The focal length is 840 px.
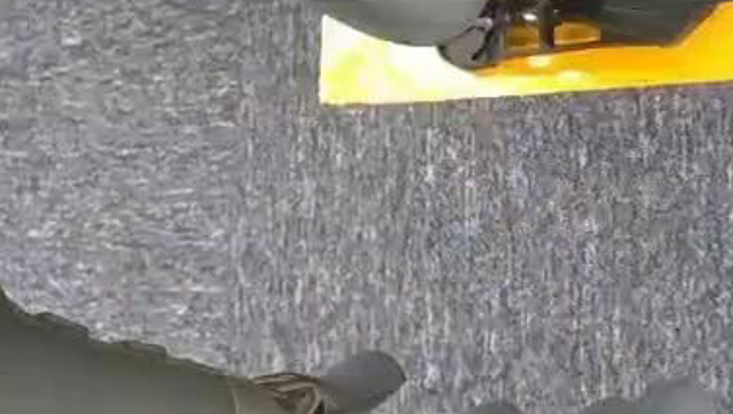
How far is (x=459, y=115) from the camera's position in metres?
0.744

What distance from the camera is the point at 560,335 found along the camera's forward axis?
0.683 meters

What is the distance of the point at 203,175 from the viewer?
0.896m

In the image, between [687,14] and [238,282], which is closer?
[687,14]

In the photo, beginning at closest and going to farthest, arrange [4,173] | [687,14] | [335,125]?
[687,14]
[335,125]
[4,173]

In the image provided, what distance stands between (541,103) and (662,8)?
0.127m

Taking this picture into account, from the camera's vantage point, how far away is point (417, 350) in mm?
751

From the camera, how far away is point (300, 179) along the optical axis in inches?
32.70

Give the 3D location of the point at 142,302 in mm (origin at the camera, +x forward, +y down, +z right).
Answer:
(928, 100, -229)

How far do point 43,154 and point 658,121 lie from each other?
702 millimetres

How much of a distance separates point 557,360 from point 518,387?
0.042 metres

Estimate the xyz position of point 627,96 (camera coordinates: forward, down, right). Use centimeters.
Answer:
(66.5, -9.1, 21.3)

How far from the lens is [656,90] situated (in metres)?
0.653

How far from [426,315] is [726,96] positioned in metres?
0.316

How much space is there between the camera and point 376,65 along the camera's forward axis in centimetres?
79.3

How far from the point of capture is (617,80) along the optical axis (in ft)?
2.194

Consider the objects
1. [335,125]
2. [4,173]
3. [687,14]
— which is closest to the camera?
[687,14]

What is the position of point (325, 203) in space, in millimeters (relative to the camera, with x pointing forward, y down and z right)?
(814, -4, -35)

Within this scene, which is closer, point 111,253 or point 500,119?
point 500,119

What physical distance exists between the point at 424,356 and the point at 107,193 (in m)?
0.422

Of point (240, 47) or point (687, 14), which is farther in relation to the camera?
point (240, 47)

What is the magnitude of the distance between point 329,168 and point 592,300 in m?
0.283

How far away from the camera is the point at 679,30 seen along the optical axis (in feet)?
2.071
